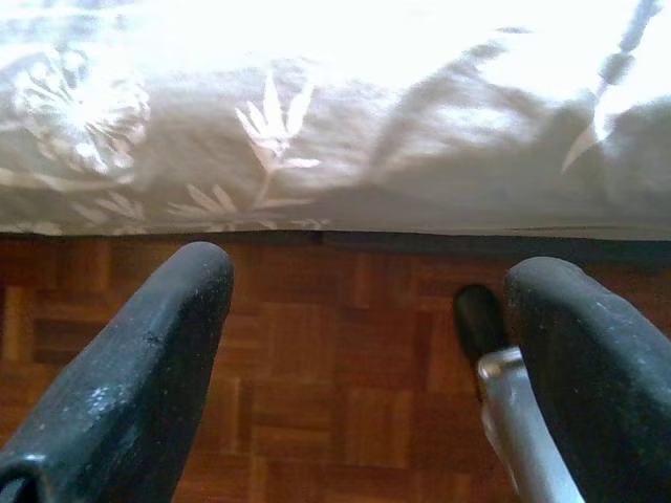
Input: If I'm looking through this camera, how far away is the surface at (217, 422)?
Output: About 729 millimetres.
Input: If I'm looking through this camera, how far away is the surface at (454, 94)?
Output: About 243 millimetres.
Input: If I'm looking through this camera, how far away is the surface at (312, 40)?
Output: About 244 millimetres.
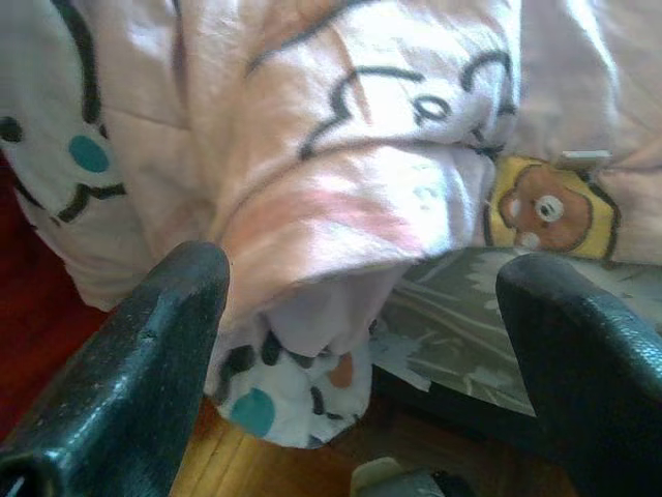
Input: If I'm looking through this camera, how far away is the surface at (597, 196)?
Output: About 204 millimetres.
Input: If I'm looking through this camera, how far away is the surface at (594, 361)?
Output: About 66 millimetres.
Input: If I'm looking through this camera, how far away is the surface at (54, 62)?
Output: About 242 millimetres.
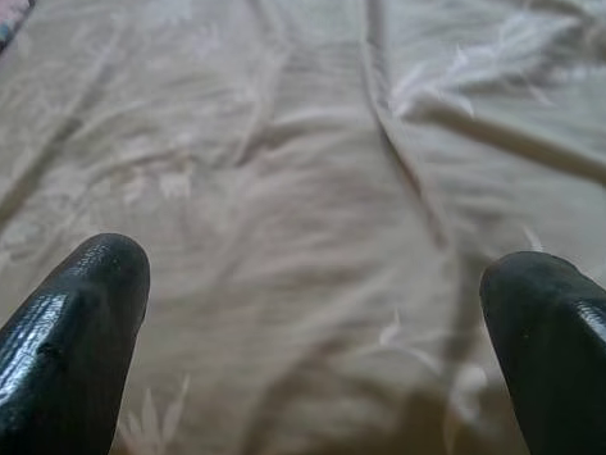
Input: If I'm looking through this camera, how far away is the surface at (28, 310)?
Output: About 68 millimetres.
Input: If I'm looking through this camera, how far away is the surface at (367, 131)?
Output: About 414 millimetres.
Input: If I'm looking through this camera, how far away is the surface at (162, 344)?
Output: About 343 millimetres.
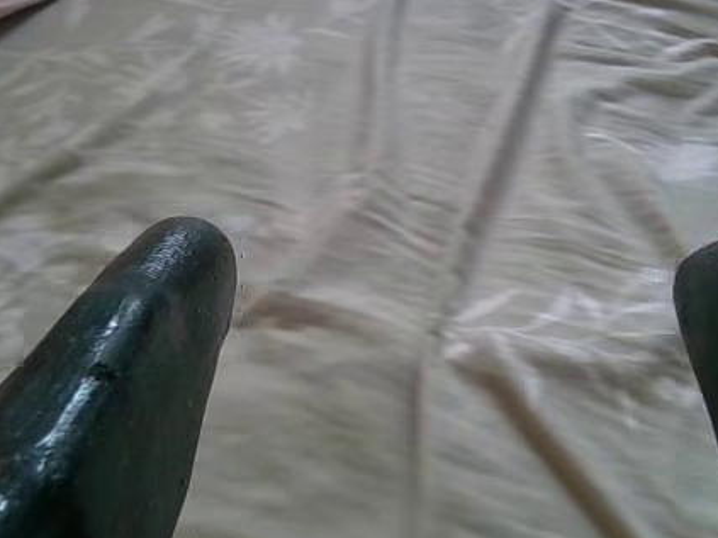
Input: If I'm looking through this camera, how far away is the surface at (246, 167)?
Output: About 523 millimetres.
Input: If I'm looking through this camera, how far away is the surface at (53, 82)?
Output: About 603 millimetres.
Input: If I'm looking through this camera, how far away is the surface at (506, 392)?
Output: About 385 millimetres.
